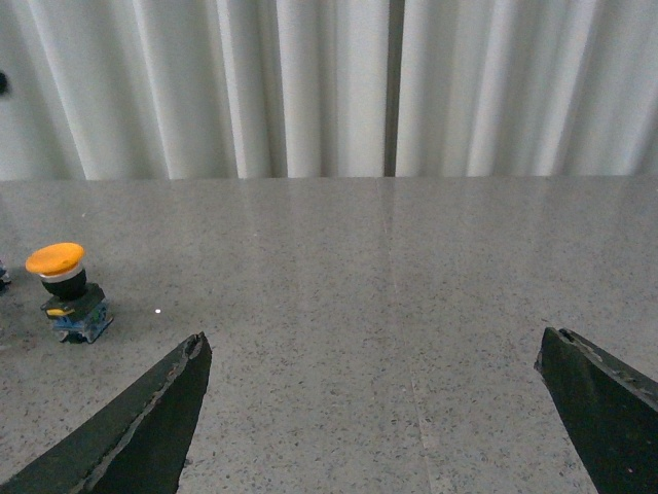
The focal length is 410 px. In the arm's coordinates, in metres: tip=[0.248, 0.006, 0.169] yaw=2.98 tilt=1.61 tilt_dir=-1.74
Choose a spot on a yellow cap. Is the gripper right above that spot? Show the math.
Yellow cap: at (53, 259)
Where the gripper would land: below the image
Offset right in the image ≈ -0.213 m
Offset up in the image ≈ 0.184 m
Image right, in the arm's axes = (cos(yaw), sin(yaw)) = (cos(2.98), sin(2.98)) = (-0.987, 0.161)
Image up, in the arm's axes = (-sin(yaw), cos(yaw)) = (-0.161, -0.987)
Move = offset right × image right + offset up × image up = -0.213 × (-0.987, 0.161) + 0.184 × (-0.161, -0.987) = (0.181, -0.216) m
New position = tip + move = (0.248, 0.006) + (0.181, -0.216) = (0.429, -0.210) m
Length of the move = √(0.181² + (-0.216)²) = 0.282 m
Lined up (within 0.02 m)? 0.282 ≥ 0.02, so no
